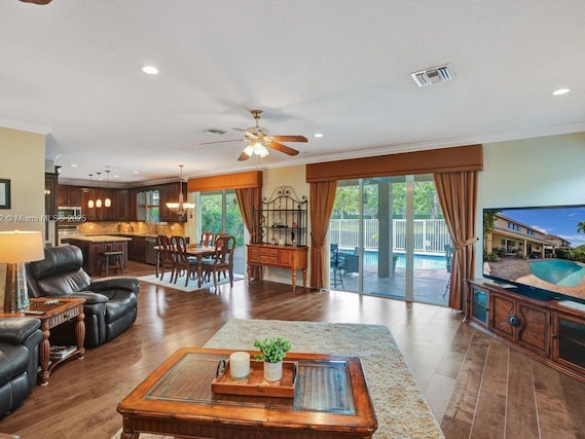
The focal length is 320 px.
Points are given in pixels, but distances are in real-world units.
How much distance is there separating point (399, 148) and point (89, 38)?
4.52 metres

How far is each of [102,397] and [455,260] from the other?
4.79 metres

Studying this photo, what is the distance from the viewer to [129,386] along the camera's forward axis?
273 centimetres

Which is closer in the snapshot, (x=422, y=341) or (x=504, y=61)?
(x=504, y=61)

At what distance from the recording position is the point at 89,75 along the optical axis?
8.66 feet

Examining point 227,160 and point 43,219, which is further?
point 227,160

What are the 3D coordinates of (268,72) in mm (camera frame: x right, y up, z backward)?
(-197, 1212, -2616)

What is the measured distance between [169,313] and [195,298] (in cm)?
87

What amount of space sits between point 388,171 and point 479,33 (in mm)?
3460

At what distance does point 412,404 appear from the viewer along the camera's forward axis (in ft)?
8.10

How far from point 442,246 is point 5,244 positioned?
5.72 meters

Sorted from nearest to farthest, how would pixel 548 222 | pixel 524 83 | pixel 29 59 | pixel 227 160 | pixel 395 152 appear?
pixel 29 59 < pixel 524 83 < pixel 548 222 < pixel 395 152 < pixel 227 160

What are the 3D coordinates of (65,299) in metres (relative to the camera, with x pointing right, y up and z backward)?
(-2.37, -0.84, -3.27)

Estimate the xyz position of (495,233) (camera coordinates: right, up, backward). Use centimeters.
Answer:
(265, -19, -421)

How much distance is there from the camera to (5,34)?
2036 mm

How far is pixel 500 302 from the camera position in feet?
12.7

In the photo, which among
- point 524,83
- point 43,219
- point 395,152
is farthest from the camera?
point 395,152

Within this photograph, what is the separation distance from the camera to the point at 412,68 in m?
2.56

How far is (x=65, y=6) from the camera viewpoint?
5.80 ft

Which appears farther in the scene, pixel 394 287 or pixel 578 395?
pixel 394 287

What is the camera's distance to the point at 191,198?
30.1 feet

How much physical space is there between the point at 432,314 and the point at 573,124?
3.06 m

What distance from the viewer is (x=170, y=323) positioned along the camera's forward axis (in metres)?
4.33
